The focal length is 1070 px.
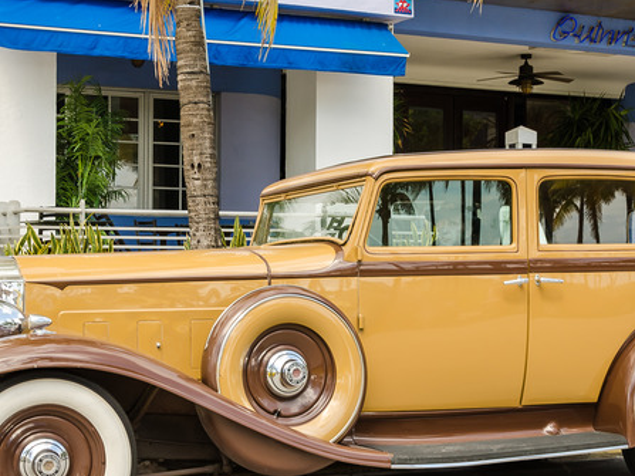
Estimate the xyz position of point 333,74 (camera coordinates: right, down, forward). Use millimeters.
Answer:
(189, -1990, 13047)

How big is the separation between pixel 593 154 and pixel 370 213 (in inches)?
55.3

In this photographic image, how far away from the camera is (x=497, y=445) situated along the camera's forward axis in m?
5.42

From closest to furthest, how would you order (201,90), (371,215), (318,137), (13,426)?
(13,426) → (371,215) → (201,90) → (318,137)

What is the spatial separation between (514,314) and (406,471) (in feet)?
5.02

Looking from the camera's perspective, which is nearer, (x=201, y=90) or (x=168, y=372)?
(x=168, y=372)

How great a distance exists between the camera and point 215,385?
5.02 metres

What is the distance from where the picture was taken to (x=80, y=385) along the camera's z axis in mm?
4647

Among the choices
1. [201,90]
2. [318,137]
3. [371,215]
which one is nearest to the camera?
[371,215]

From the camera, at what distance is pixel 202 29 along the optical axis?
26.3 ft

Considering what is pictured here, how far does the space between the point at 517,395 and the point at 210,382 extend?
172 centimetres

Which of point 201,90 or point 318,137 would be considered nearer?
point 201,90

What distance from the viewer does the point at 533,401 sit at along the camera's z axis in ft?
18.9

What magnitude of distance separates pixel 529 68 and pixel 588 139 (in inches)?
97.1

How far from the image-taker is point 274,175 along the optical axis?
14865mm

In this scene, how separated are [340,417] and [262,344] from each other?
0.52 m

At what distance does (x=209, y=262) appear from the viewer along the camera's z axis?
5.41 meters

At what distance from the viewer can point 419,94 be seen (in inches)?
675

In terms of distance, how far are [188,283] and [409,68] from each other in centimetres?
1151

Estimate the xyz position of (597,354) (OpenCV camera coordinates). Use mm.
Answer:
(1520, 634, 5818)

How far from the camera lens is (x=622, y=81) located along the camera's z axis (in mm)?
17809

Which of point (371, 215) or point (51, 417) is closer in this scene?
point (51, 417)

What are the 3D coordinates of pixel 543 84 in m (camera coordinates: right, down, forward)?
(3.67, -2.49, 17.49)
